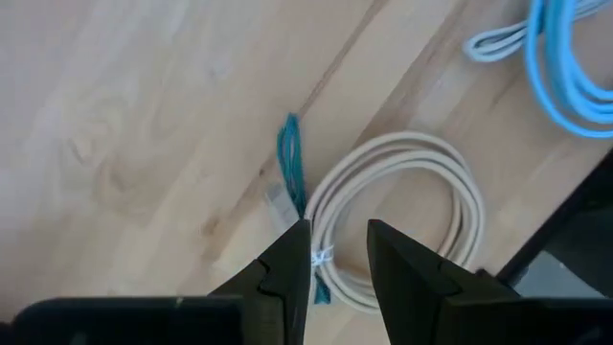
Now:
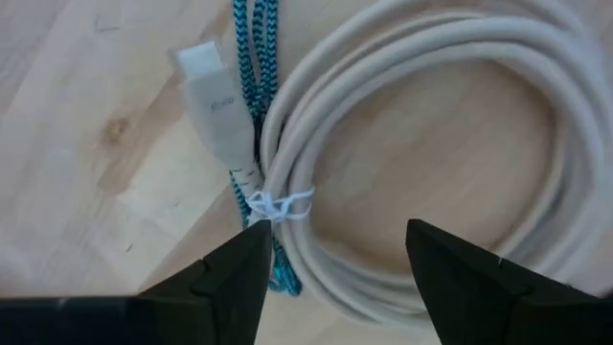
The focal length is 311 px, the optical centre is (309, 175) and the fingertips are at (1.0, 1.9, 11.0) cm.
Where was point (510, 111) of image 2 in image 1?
[429, 192]
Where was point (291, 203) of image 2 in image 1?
[325, 253]
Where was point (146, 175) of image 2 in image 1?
[230, 248]
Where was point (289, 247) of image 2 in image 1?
[325, 277]
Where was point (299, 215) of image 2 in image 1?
[329, 258]
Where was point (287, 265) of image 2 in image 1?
[324, 287]
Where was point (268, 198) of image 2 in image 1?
[311, 252]
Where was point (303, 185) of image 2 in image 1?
[329, 242]
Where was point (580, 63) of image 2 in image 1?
[456, 169]
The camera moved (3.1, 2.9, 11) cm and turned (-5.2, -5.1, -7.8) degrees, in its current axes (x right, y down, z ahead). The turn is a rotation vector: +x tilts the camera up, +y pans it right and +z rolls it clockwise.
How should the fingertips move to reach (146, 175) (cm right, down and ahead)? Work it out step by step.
Same point in image 1: (230, 248)
Lens distortion: small
Corrected for the turn = (230, 248) rotated by (5.2, 5.1, 7.8) degrees = (253, 209)
Shift in x = 253 - 146 = 107 px
Pixels from centre = 253 - 309 = -56 px
Depth = (focal length * move right - pixels from centre * move ahead) / shift = (311 * 3.1 - (-56) * 11) / 107 = (964.1 - (-616)) / 107 = 1580.1 / 107 = 14.8 cm
Right of the camera = (x - centre x) * depth / focal length = (146 - 309) * 14.8 / 311 = -7.8 cm
Down from the camera = (y - centre y) * depth / focal length = (175 - 175) * 14.8 / 311 = 0.0 cm
From the fingertips = (right, down, depth) - fingertips = (-7.8, 0.0, 14.8) - (1.0, 1.9, 11.0) = (-8.8, -1.9, 3.8) cm
Between the fingers? no
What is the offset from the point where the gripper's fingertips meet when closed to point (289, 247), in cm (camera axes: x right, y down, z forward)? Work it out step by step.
Same point in image 1: (325, 277)
Lens distortion: small
Corrected for the turn = (325, 277) rotated by (5.2, 5.1, 7.8) degrees = (340, 250)
Shift in x = 340 - 289 = 51 px
Pixels from centre = 340 - 309 = 31 px
Depth = (focal length * move right - pixels from centre * move ahead) / shift = (311 * 3.1 - 31 * 11) / 51 = (964.1 - 341) / 51 = 623.1 / 51 = 12.2 cm
Right of the camera = (x - centre x) * depth / focal length = (289 - 309) * 12.2 / 311 = -0.8 cm
Down from the camera = (y - centre y) * depth / focal length = (247 - 175) * 12.2 / 311 = 2.8 cm
From the fingertips = (right, down, depth) - fingertips = (-0.8, 2.8, 12.2) - (1.0, 1.9, 11.0) = (-1.8, 0.9, 1.2) cm
Between the fingers? maybe
